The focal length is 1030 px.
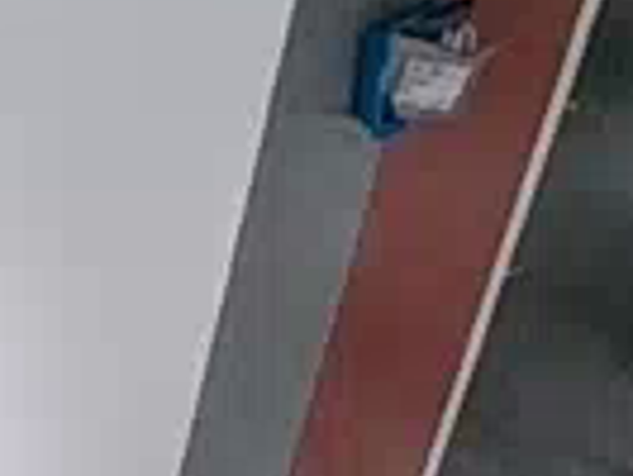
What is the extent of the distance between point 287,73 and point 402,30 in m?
0.290

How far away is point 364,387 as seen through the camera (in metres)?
2.739

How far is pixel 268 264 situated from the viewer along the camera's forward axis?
6.935 feet

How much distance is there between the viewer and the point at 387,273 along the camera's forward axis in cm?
260.2

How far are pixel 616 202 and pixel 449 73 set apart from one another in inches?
73.95

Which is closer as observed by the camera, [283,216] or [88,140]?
[88,140]

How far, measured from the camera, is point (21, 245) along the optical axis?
408 millimetres

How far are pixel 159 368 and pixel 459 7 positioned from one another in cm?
174.9

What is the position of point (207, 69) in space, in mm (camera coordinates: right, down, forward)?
(-50, -75, 462)

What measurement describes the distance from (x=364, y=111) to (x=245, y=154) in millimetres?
1641

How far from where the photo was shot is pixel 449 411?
327.4 cm

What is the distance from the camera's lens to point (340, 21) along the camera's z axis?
201.5cm

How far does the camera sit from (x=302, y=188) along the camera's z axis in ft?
6.928

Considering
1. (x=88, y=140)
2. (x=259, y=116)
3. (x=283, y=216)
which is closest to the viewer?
(x=88, y=140)

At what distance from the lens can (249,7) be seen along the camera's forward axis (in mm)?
471

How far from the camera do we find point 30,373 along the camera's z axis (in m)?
0.441

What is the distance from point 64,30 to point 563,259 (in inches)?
132.07

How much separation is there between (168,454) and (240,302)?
152.5 centimetres

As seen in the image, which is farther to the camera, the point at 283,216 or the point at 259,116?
the point at 283,216

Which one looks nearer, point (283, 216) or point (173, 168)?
point (173, 168)

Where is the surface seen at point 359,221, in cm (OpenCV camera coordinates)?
(8.5, -3.5, 236.5)

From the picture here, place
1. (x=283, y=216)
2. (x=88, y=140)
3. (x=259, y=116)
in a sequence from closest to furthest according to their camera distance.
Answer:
(x=88, y=140) → (x=259, y=116) → (x=283, y=216)

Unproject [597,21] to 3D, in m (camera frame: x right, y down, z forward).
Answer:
(0.765, -0.601, 3.073)
